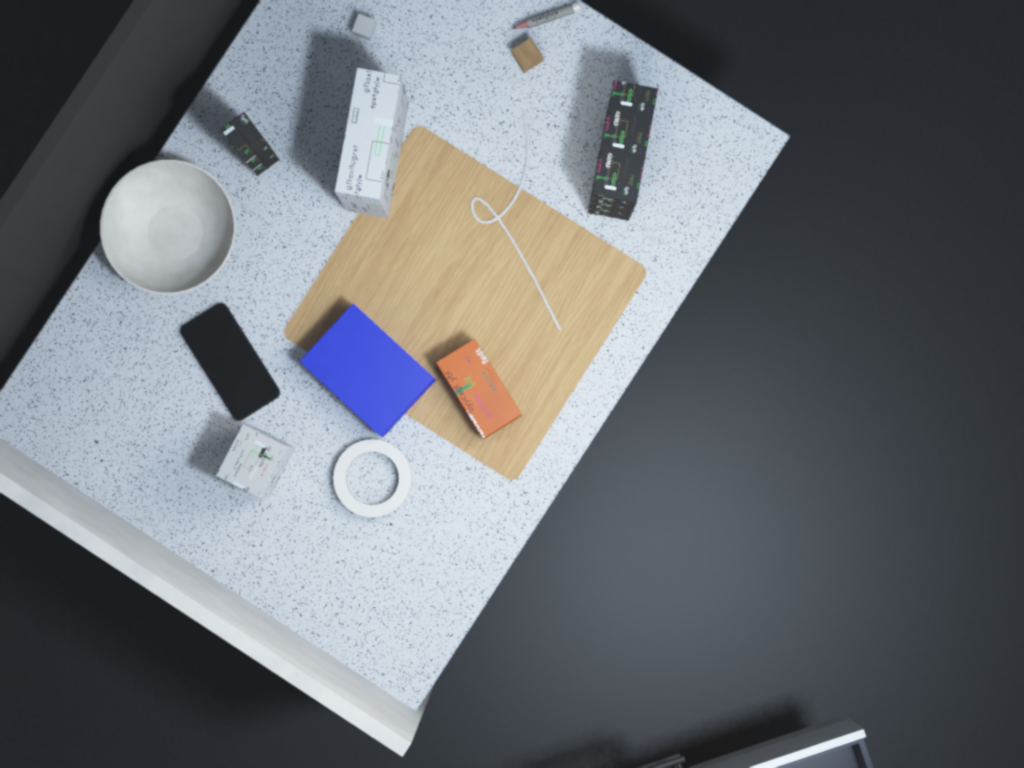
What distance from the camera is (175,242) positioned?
2.95 metres

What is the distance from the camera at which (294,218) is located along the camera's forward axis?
9.691 feet

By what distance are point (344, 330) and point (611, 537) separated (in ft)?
2.91

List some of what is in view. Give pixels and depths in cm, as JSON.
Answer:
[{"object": "box", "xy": [372, 143], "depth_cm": 275.0}]

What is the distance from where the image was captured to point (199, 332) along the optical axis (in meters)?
2.94

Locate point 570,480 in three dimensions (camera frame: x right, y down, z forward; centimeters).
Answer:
(10.2, 16.8, 359.6)

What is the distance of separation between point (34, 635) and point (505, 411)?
1159 millimetres

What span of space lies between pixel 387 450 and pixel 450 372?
149 mm

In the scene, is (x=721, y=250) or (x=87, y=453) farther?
(x=721, y=250)

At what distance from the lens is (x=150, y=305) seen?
9.672ft

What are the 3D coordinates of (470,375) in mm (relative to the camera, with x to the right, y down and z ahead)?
(-58, -12, 2869)

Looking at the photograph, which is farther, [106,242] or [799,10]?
[799,10]

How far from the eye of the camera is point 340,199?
9.275 feet

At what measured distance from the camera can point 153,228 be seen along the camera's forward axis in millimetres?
2949

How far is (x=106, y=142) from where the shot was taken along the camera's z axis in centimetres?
282.0

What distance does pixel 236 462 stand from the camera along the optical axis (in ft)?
9.22

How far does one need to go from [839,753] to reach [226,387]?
1.02 metres

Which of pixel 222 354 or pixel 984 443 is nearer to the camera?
pixel 222 354
